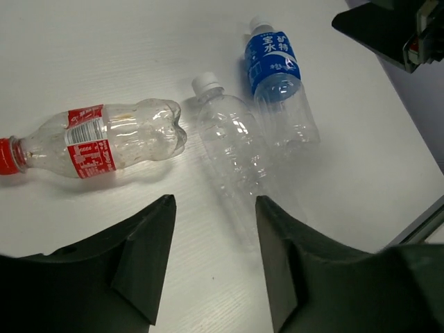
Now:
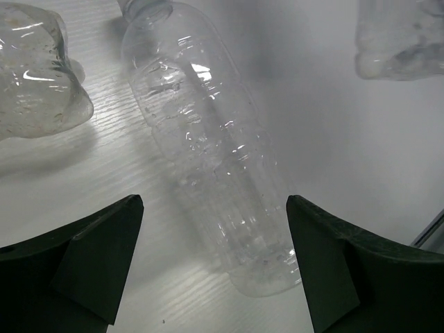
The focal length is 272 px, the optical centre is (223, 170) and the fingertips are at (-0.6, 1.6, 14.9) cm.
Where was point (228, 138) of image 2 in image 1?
[252, 168]
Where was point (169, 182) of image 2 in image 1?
[217, 192]
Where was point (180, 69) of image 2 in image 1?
[226, 127]
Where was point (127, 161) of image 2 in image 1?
[195, 178]
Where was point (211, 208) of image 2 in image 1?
[241, 209]
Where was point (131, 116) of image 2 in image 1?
[198, 152]
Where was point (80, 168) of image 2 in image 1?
[168, 181]
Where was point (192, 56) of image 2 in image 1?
[232, 121]
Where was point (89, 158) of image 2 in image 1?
[173, 176]
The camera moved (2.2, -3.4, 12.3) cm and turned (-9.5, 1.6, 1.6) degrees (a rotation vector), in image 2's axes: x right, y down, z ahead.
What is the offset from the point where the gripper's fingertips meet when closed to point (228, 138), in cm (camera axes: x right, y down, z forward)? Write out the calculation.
In image 1: (252, 168)
Lens distortion: small
With the camera's turn undone = (252, 168) rotated by (9.5, -1.6, -1.6) degrees = (244, 122)
Parallax in x = 244 - 228 = 16 px
Pixels from centre = 244 - 223 = 21 px
Depth = (focal length · move right - pixels from centre · move ahead) / parallax = (272 · 2.2 - 21 · 12.3) / 16 = (598.4 - 258.3) / 16 = 340.1 / 16 = 21.3 cm
Right of the camera = (x - centre x) · depth / focal length = (228 - 223) · 21.3 / 272 = 0.4 cm
Down from the camera = (y - centre y) · depth / focal length = (138 - 170) · 21.3 / 272 = -2.5 cm
Offset = (right, down, depth) - fingertips = (0.4, -2.5, 21.3) - (-0.6, 1.6, 14.9) = (1.0, -4.1, 6.4) cm
If I closed now, would that point be between the fingertips? no
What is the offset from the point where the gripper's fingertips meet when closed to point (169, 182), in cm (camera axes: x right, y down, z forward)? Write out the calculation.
In image 1: (217, 192)
Lens distortion: small
With the camera's turn undone = (217, 192) rotated by (9.5, -1.6, -1.6) degrees = (209, 147)
Parallax in x = 209 - 169 = 40 px
Pixels from centre = 209 - 223 = -14 px
Depth = (focal length · move right - pixels from centre · move ahead) / parallax = (272 · 2.2 - (-14) · 12.3) / 40 = (598.4 - (-172.2)) / 40 = 770.6 / 40 = 19.3 cm
Right of the camera = (x - centre x) · depth / focal length = (169 - 223) · 19.3 / 272 = -3.8 cm
Down from the camera = (y - centre y) · depth / focal length = (182 - 170) · 19.3 / 272 = 0.9 cm
Offset = (right, down, depth) - fingertips = (-3.8, 0.9, 19.3) - (-0.6, 1.6, 14.9) = (-3.2, -0.7, 4.4) cm
If I closed now, would that point be between the fingertips? no
